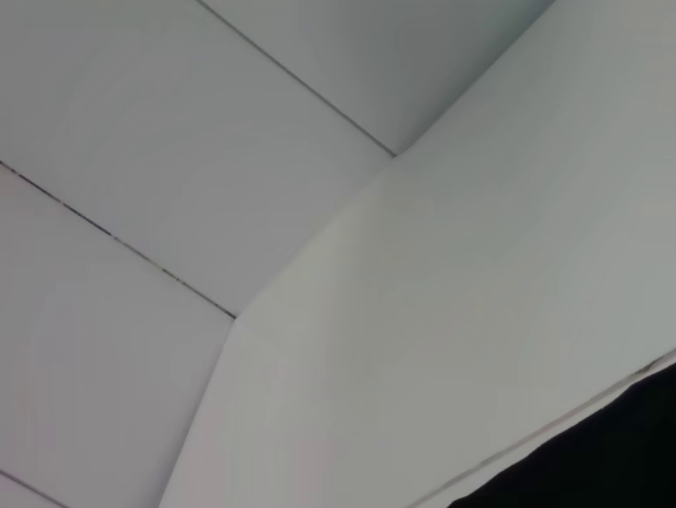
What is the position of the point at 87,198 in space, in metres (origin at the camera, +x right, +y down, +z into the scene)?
(-0.355, -0.079, 1.123)

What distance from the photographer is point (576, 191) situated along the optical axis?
1.923 ft

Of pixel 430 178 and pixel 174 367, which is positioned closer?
pixel 430 178

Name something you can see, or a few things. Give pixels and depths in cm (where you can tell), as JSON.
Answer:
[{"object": "pale panelled wall", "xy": [151, 142], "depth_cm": 106.6}, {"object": "shirt", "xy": [624, 499]}]

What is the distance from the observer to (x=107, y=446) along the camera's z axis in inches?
40.33

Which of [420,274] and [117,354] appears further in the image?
[117,354]

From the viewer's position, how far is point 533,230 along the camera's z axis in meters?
0.61

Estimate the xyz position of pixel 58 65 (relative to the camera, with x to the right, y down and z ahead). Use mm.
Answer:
(-353, -239, 1008)

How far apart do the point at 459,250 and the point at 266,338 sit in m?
0.42

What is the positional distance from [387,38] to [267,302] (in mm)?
417

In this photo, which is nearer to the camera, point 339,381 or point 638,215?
point 638,215

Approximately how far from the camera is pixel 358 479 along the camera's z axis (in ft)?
1.96

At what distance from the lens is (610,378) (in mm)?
428

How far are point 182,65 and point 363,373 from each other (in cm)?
49.6

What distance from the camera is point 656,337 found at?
419mm

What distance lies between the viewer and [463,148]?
853 mm

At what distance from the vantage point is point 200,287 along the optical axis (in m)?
1.22

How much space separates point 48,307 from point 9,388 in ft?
0.42
